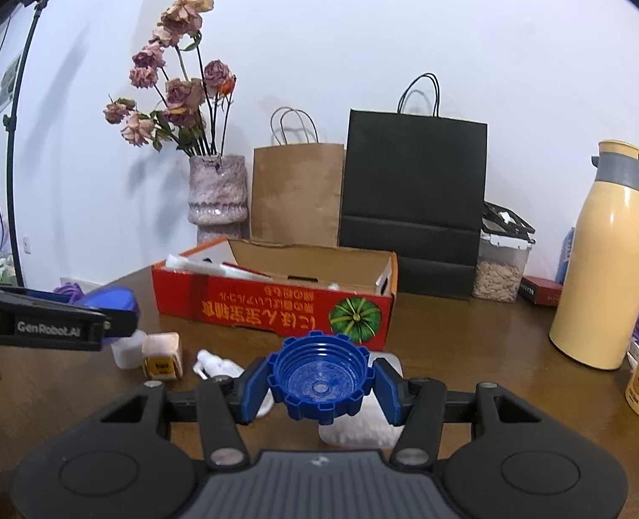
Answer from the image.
In camera coordinates, the spot at pixel (x=246, y=412) has a depth of 89 mm.
Comparing the spot at pixel (x=501, y=215) with the spot at pixel (x=574, y=423), the object at greater depth is the spot at pixel (x=501, y=215).
Relative to the camera, the spot at pixel (x=561, y=250) sits at a depth of 559 mm.
In this image, the depth of the spot at pixel (x=205, y=51) is roughly 654 mm.
The distance between the lens and the spot at pixel (x=198, y=365) is 282 mm.
